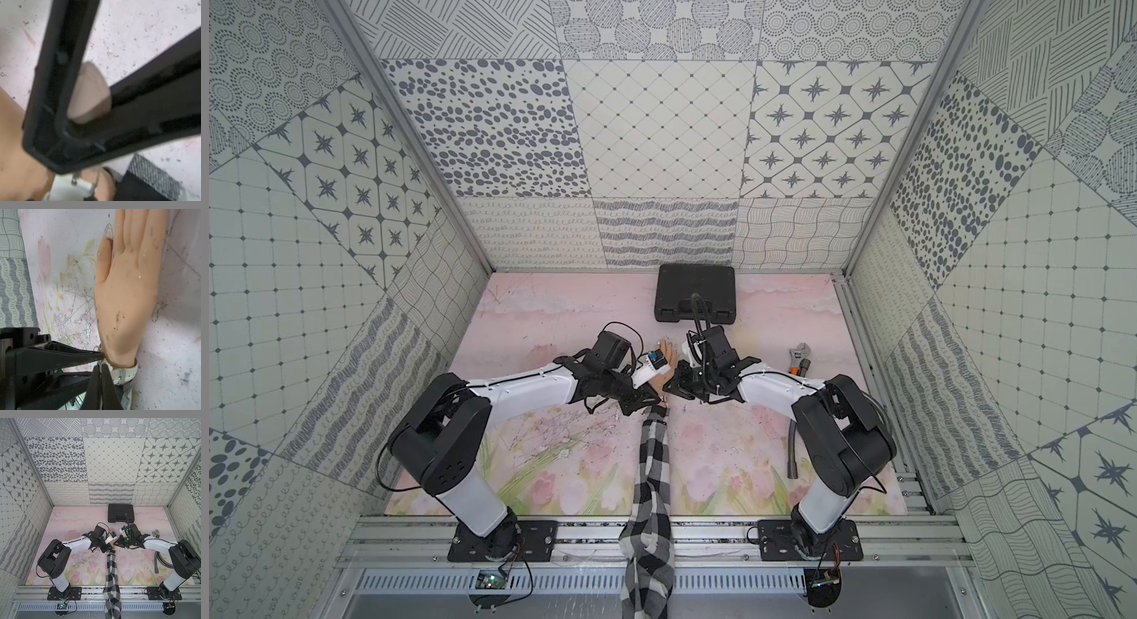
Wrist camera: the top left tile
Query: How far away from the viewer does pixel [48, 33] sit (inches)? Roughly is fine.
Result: about 2 inches
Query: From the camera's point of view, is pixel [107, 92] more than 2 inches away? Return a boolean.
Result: true
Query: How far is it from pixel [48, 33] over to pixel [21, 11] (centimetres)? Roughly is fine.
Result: about 11 centimetres
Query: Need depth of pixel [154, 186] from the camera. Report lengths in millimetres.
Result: about 125 millimetres
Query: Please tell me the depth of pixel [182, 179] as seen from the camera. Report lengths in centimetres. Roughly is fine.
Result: about 17 centimetres
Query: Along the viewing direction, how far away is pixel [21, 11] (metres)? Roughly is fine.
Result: about 0.15 metres
